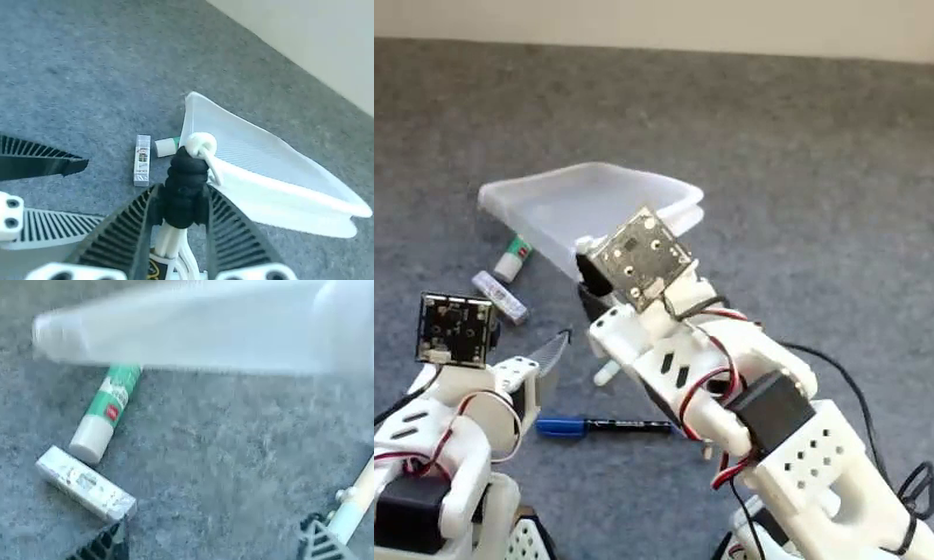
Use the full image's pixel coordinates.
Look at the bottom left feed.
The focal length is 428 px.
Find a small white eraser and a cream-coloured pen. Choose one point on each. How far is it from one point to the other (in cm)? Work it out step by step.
Small white eraser: at (85, 483), depth ≈ 24.0 cm
Cream-coloured pen: at (368, 480), depth ≈ 23.9 cm
Gap across the image ≈ 15.7 cm
Depth gap = 24.0 - 23.9 = 0.1 cm
Straight-line distance = sqrt(gap across the image^2 + depth gap^2) = sqrt(15.7^2 + 0.1^2) = 15.7 cm
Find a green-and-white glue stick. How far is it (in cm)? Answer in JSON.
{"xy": [104, 413], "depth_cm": 25.8}
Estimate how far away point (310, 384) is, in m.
0.281
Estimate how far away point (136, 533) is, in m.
0.234
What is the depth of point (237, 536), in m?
0.231
